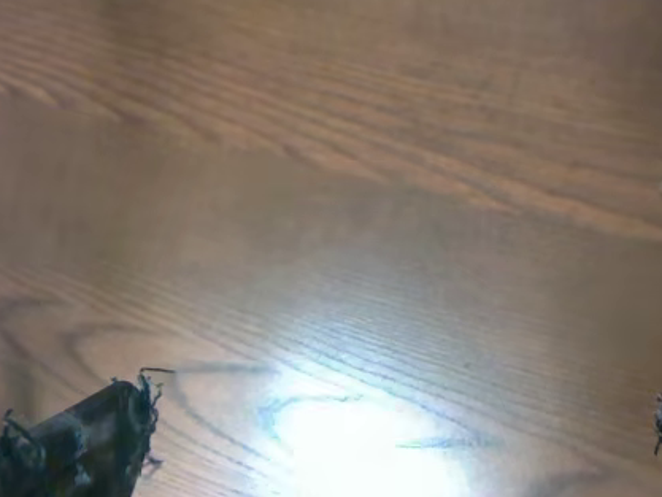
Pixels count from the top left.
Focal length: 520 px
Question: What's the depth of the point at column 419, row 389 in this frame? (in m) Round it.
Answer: 0.42 m

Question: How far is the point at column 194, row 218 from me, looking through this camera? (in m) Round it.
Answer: 0.48 m

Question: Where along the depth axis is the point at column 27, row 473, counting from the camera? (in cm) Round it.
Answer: 8 cm

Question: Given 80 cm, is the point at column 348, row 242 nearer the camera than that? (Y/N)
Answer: Y

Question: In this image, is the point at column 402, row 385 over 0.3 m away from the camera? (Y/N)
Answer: Y

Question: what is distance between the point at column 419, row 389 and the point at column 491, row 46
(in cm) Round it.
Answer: 29 cm

